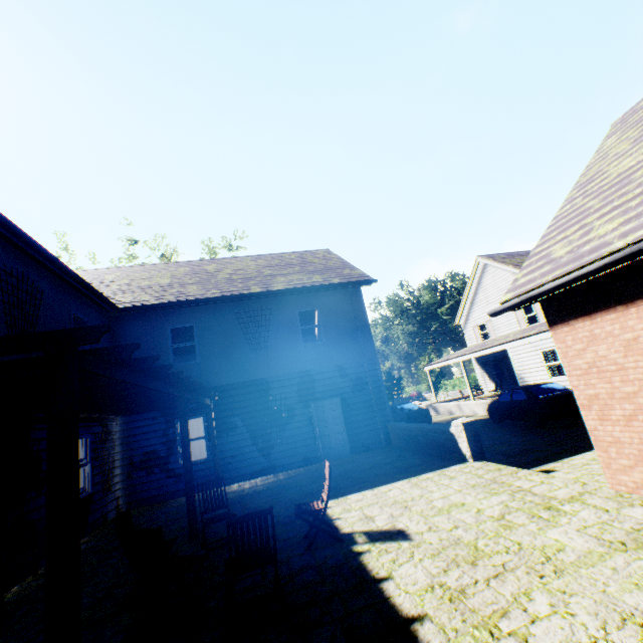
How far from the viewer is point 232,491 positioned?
10164 mm

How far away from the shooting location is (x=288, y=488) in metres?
9.09

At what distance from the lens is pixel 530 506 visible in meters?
4.92

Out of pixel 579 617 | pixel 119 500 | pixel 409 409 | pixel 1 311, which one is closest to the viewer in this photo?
pixel 579 617

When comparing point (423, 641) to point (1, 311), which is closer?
point (423, 641)

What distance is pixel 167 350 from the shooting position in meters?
12.2

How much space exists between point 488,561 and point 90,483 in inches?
395

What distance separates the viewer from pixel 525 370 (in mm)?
18281

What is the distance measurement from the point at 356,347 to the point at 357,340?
1.03ft

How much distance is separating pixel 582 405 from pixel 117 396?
29.2ft

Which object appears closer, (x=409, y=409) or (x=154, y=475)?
(x=154, y=475)

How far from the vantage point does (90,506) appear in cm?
881

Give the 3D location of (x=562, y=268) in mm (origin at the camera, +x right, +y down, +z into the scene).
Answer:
(3818, -837, 5102)

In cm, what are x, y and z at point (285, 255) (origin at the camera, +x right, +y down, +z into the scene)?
(-213, -393, 1919)

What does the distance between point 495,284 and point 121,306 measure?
25866 mm

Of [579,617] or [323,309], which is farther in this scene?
[323,309]

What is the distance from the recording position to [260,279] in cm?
1477

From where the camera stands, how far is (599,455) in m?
5.07

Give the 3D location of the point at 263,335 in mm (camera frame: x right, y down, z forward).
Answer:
(-2340, 549, 13023)

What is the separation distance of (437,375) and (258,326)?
34945mm

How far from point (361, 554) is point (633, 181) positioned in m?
7.17

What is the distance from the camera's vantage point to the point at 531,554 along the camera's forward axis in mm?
3719

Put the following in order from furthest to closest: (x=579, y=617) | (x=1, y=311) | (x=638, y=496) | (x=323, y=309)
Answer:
(x=323, y=309), (x=1, y=311), (x=638, y=496), (x=579, y=617)
